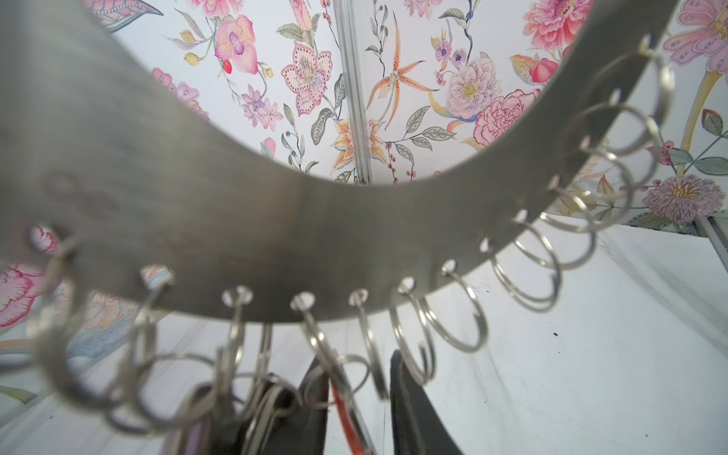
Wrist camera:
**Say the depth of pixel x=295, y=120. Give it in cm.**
About 65.3 centimetres.

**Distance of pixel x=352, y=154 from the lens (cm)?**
About 84.1 centimetres.

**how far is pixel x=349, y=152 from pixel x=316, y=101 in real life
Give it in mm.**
About 187 millimetres.

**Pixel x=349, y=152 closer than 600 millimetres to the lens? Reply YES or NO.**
NO.

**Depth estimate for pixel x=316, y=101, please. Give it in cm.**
About 69.0 centimetres.

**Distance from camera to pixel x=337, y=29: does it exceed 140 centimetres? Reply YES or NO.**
NO.

